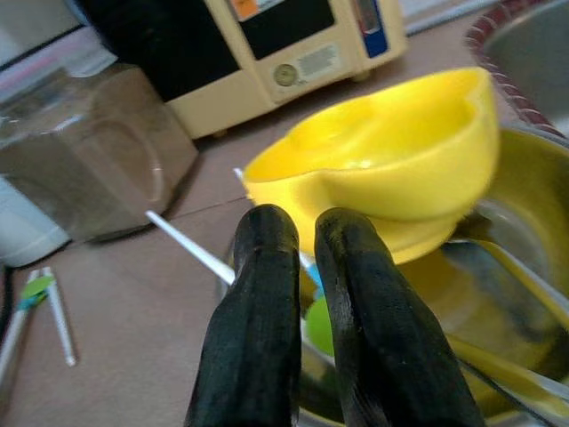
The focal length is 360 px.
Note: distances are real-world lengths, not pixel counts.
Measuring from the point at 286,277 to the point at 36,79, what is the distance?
25.1 centimetres

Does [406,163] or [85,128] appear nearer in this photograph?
[406,163]

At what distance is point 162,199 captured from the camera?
29.1cm

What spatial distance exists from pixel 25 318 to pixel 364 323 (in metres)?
0.318

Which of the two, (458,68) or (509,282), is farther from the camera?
(458,68)

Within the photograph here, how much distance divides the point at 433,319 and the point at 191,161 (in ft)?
0.985

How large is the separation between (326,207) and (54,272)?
0.994 feet

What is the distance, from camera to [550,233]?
0.475ft

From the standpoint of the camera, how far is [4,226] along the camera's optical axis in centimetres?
31.9

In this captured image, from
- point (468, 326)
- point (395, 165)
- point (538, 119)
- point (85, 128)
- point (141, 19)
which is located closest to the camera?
point (395, 165)

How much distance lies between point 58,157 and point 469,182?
0.839ft

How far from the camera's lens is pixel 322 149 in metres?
0.212

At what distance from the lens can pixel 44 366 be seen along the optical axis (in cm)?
23.3

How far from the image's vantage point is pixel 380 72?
12.75 inches

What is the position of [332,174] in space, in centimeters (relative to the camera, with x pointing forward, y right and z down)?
(11.2, 1.4, -1.2)

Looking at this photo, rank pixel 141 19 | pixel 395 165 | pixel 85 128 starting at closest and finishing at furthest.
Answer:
pixel 395 165, pixel 85 128, pixel 141 19

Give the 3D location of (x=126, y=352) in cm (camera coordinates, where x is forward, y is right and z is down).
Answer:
(21.0, -9.4, 8.2)

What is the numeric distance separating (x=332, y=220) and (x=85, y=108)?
0.219 m

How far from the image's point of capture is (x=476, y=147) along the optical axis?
0.122m

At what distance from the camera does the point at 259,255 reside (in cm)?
7.5

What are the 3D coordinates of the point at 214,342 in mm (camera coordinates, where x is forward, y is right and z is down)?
(59, -12, 21)

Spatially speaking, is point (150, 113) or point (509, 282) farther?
point (150, 113)

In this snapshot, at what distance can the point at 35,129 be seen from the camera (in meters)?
0.239
